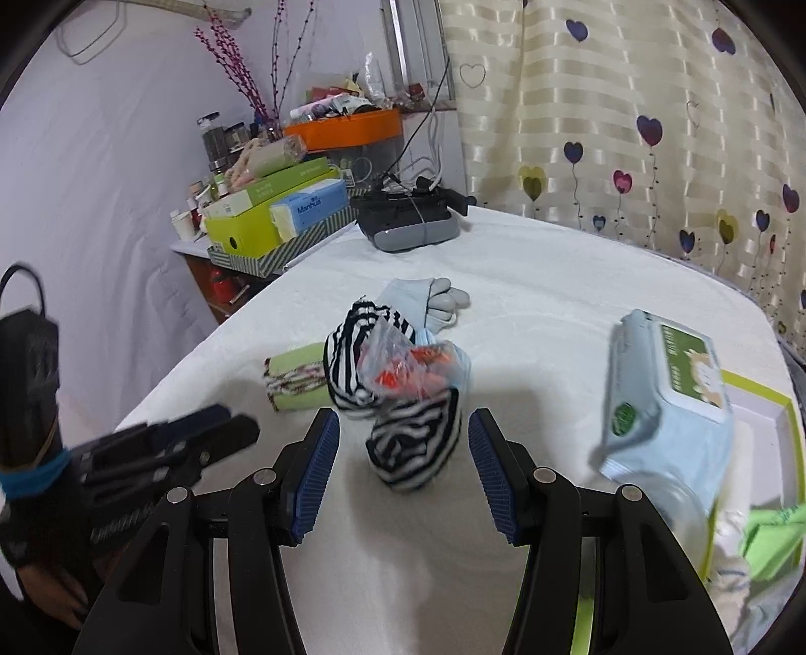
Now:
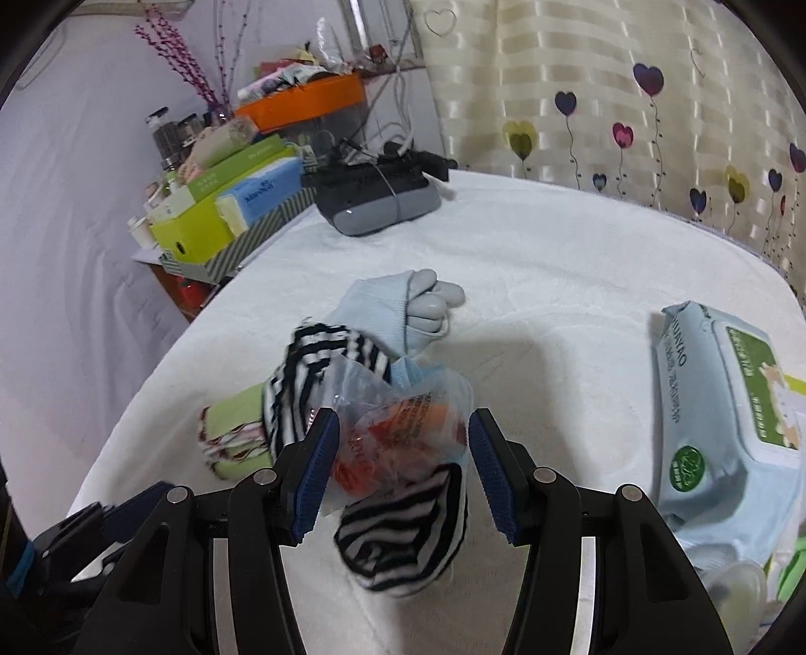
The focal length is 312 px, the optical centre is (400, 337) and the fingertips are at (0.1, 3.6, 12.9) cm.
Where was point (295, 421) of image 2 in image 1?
[352, 355]
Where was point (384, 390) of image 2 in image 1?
[410, 345]
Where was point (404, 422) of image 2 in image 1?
[425, 354]
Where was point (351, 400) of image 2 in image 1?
[389, 346]
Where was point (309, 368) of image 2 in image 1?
[361, 328]
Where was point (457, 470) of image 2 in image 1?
[456, 393]
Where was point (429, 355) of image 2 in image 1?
[441, 336]
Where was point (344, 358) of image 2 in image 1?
[386, 322]
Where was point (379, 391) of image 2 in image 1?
[407, 345]
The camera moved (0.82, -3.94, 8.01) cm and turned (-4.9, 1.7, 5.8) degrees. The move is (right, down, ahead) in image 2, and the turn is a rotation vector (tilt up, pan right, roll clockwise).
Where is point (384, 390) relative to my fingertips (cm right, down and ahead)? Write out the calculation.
In image 1: (410, 345)
Lens distortion: small
Corrected for the turn = (410, 345) rotated by (4.9, -1.7, -5.8) degrees = (400, 318)
Disparity in y = 318 − 390 = -72 px
Pixels from centre = 318 − 337 = -19 px
Depth = (focal length × move down − pixels from centre × move ahead) / disparity = (312 × (-3.94) − (-19) × 8.01) / (-72) = (-1229.28 − (-152.19)) / (-72) = -1077.09 / (-72) = 15.0 cm
Right of the camera = (x − centre x) × depth / focal length = (384 − 400) × 15.0 / 312 = -0.8 cm
Down from the camera = (y − centre y) × depth / focal length = (390 − 337) × 15.0 / 312 = 2.5 cm
From the fingertips = (right, down, depth) − fingertips = (-0.8, 2.5, 15.0) − (0.1, 3.6, 12.9) = (-0.9, -1.1, 2.1) cm
Between the fingers? no
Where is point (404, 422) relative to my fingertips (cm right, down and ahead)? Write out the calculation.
In image 1: (425, 354)
Lens distortion: small
Corrected for the turn = (425, 354) rotated by (4.9, -1.7, -5.8) degrees = (416, 325)
Disparity in y = 325 − 422 = -97 px
Pixels from centre = 325 − 337 = -12 px
Depth = (focal length × move down − pixels from centre × move ahead) / disparity = (312 × (-3.94) − (-12) × 8.01) / (-97) = (-1229.28 − (-96.12)) / (-97) = -1133.16 / (-97) = 11.7 cm
Right of the camera = (x − centre x) × depth / focal length = (404 − 400) × 11.7 / 312 = 0.1 cm
Down from the camera = (y − centre y) × depth / focal length = (422 − 337) × 11.7 / 312 = 3.2 cm
From the fingertips = (right, down, depth) − fingertips = (0.1, 3.2, 11.7) − (0.1, 3.6, 12.9) = (0.0, -0.4, -1.2) cm
Between the fingers? yes
